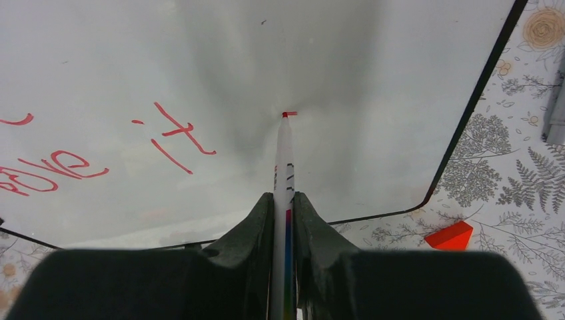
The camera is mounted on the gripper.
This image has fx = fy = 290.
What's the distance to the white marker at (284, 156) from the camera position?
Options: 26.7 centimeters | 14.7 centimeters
14.7 centimeters
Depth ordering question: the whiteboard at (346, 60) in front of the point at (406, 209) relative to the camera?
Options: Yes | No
Yes
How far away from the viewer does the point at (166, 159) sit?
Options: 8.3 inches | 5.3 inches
8.3 inches
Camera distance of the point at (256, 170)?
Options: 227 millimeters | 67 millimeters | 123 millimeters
227 millimeters
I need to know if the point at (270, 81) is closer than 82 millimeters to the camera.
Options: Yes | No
No
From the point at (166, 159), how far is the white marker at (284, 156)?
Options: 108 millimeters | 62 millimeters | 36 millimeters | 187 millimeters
108 millimeters
